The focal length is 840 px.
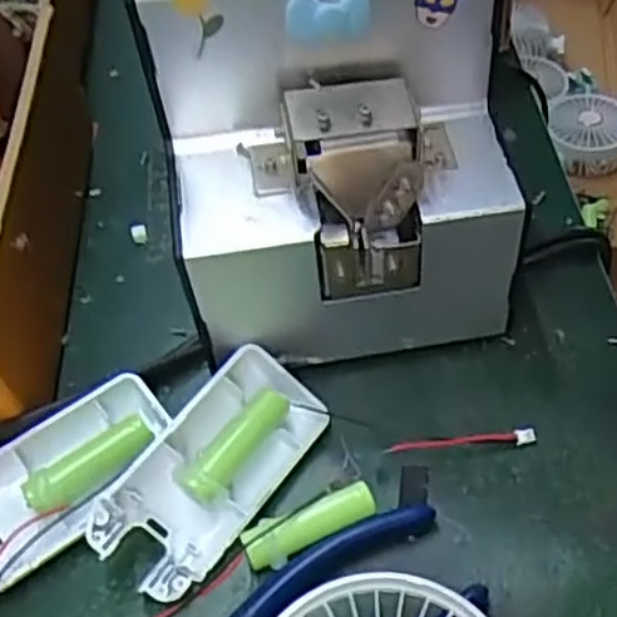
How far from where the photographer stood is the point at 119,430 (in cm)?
32.2

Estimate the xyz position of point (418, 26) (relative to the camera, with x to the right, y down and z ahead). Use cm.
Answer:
(3.9, -9.7, 29.5)

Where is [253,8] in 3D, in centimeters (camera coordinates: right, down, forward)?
(-1.7, -9.8, 28.7)

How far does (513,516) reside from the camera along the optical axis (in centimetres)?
30.3

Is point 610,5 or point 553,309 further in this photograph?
point 610,5

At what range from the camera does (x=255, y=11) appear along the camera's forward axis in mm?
288

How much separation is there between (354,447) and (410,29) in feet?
0.508

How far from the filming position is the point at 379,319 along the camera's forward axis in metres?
0.332

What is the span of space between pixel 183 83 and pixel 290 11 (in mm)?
46

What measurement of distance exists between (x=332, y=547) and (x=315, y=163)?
5.25 inches

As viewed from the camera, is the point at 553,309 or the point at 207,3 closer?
the point at 207,3

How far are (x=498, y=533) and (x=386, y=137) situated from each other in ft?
0.483

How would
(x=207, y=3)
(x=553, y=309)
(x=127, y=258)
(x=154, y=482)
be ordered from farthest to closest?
(x=127, y=258) → (x=553, y=309) → (x=154, y=482) → (x=207, y=3)

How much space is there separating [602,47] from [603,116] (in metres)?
0.316

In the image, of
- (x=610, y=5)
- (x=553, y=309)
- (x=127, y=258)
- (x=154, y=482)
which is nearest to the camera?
(x=154, y=482)

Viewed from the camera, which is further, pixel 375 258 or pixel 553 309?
pixel 553 309

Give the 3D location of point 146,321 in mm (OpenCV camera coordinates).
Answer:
(-70, 6, 381)

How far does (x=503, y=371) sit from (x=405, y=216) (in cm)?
9.1

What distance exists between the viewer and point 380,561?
0.973ft

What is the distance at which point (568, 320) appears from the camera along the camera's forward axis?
14.12 inches

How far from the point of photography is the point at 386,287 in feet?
1.034

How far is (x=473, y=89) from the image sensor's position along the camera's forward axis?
1.033ft

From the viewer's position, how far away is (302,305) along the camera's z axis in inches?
12.54
